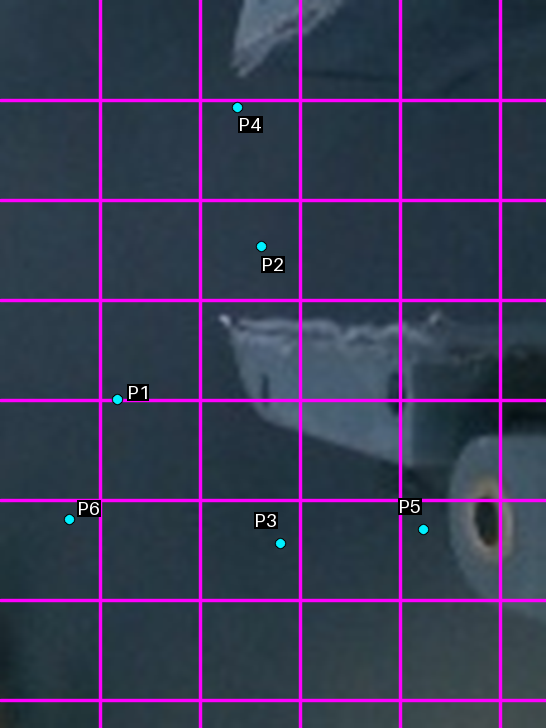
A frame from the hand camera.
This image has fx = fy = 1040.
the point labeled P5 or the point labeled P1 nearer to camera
point labeled P5
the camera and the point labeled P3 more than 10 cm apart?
yes
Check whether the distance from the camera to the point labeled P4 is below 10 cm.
no
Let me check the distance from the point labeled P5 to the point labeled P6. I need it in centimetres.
11.0
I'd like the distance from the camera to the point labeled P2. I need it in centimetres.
23.7
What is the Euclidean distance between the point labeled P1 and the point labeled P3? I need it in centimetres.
6.0
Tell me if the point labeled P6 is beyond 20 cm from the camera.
yes
